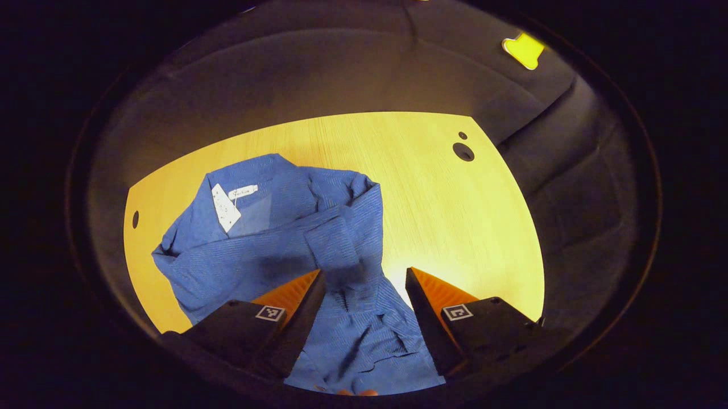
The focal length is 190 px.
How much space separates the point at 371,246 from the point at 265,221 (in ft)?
0.594

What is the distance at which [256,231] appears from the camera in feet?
0.864

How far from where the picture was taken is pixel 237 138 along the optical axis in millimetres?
318

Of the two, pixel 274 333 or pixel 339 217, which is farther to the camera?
pixel 339 217

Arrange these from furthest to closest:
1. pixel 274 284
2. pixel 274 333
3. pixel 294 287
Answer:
pixel 274 284, pixel 294 287, pixel 274 333

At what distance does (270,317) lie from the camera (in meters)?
0.065

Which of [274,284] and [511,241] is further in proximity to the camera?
[511,241]

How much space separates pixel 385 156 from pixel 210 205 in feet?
1.195

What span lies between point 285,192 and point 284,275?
0.160m

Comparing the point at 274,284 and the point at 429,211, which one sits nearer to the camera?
the point at 274,284

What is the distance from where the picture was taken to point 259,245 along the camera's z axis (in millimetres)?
247

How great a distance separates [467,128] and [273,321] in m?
0.591

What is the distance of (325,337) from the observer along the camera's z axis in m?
0.207

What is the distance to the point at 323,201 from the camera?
0.290 m

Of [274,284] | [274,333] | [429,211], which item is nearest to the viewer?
[274,333]

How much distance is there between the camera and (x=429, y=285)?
11.3 cm

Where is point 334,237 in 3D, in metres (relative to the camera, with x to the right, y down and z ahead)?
(-0.043, 0.046, 0.253)

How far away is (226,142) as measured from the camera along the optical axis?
311 millimetres

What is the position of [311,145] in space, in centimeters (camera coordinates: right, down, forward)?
(-10.6, -14.4, 33.6)

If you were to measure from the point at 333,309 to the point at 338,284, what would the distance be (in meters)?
0.047

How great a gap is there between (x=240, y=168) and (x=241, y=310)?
32.2cm

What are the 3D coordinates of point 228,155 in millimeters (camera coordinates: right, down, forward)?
(-298, -133, 302)

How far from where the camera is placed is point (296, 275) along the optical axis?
0.238 meters
